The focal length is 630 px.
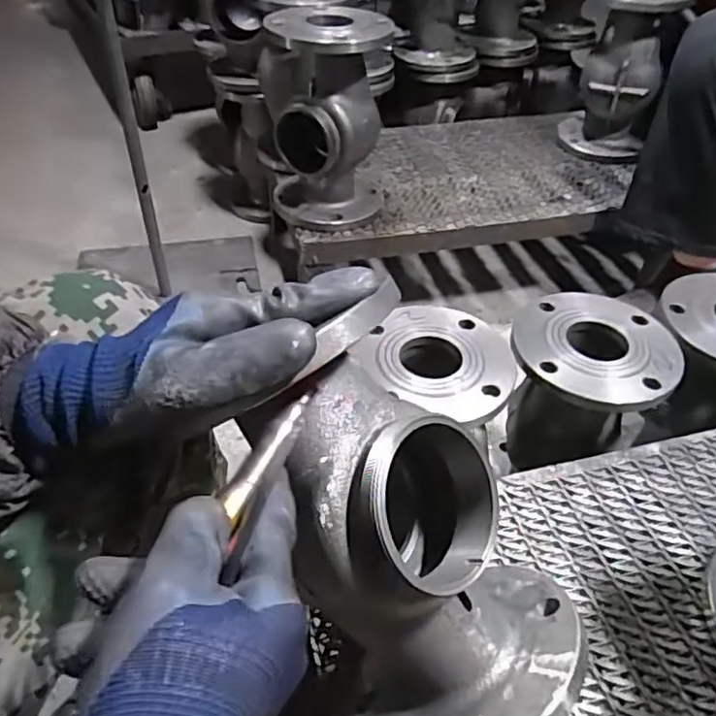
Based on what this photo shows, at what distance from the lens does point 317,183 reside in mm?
938

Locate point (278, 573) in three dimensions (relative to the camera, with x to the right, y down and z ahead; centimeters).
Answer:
(-3.2, 8.6, 25.0)

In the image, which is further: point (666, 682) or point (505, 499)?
point (505, 499)

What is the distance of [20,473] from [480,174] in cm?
98.4

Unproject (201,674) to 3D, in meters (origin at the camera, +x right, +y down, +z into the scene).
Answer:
(-0.051, 0.104, 0.206)

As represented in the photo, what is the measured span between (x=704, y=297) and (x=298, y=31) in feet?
1.938

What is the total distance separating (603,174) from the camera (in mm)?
1120

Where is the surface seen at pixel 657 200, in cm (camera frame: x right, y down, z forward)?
(45.8, -24.1, 96.1)

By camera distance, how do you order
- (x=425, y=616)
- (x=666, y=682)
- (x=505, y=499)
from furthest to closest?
1. (x=505, y=499)
2. (x=666, y=682)
3. (x=425, y=616)

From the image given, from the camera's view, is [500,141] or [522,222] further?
[500,141]

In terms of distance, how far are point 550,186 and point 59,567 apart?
0.989m

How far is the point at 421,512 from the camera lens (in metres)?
0.432

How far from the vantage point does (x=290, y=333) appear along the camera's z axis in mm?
294

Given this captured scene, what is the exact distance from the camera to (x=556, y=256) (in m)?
1.272

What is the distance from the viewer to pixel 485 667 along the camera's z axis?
0.401 meters

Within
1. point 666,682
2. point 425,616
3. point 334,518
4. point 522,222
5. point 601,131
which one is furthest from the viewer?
point 601,131

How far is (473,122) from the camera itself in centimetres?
126.7

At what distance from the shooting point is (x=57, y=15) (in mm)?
2312

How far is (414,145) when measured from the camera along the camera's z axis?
120.5 centimetres

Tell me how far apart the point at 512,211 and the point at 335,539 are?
80.7cm

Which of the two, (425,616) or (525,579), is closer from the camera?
(425,616)

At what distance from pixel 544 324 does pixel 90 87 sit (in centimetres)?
172.7

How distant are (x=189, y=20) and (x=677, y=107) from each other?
1.219m
